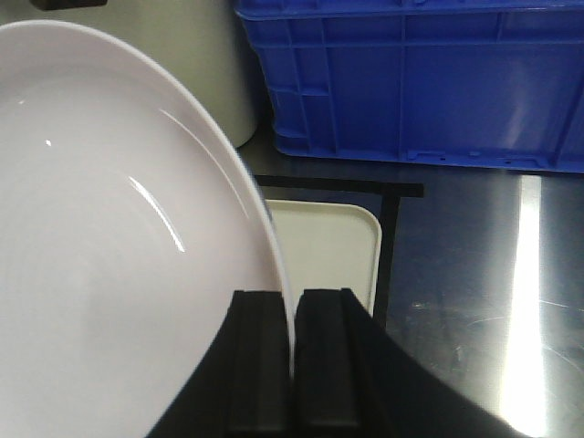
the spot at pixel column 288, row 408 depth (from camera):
7.7 centimeters
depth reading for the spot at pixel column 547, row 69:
35.1 centimeters
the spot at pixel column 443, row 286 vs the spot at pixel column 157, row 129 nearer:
The spot at pixel column 157, row 129
